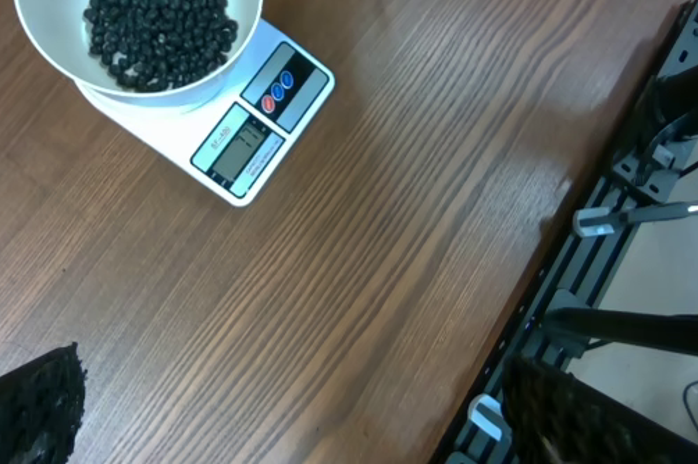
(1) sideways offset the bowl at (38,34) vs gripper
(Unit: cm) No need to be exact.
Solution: left by 18
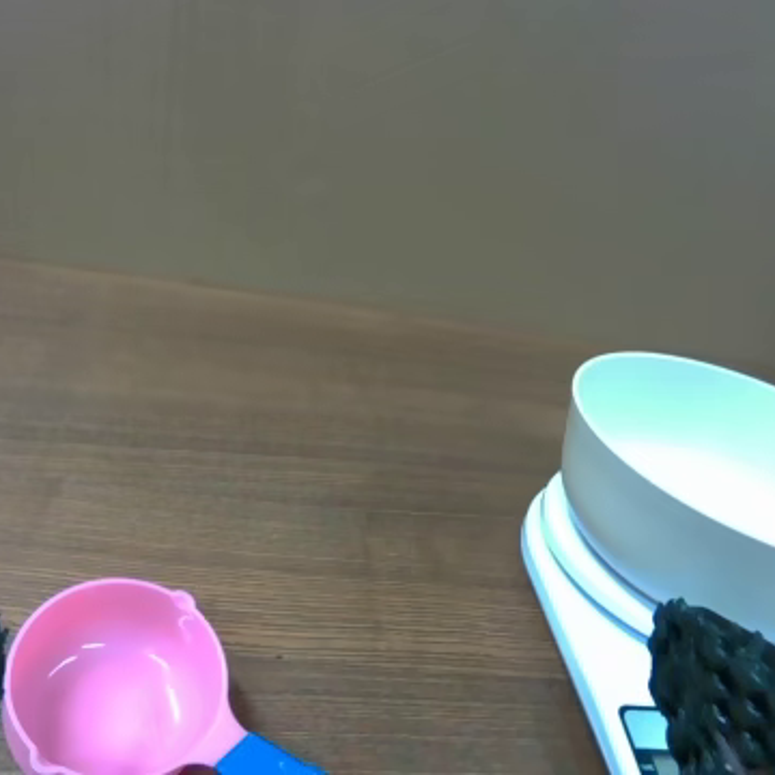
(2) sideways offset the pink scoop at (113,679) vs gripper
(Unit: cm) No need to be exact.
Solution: left by 9
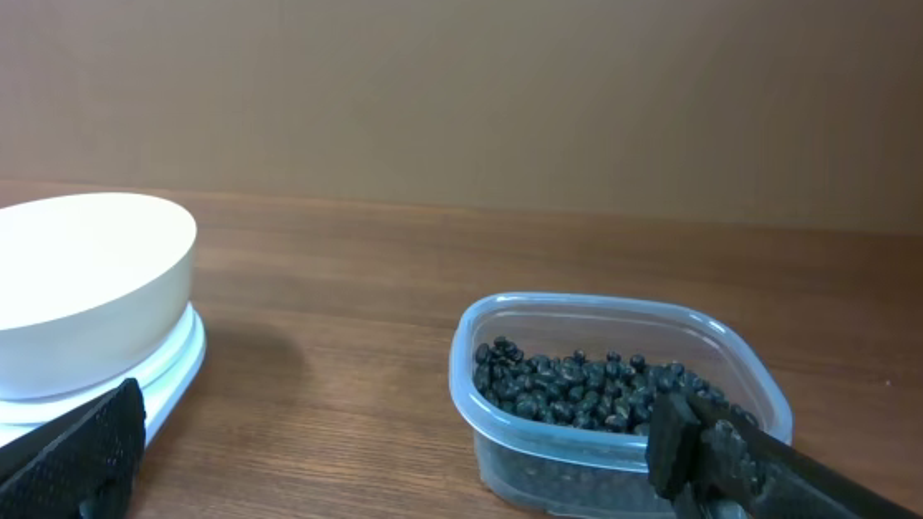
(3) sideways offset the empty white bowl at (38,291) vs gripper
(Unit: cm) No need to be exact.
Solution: left by 26
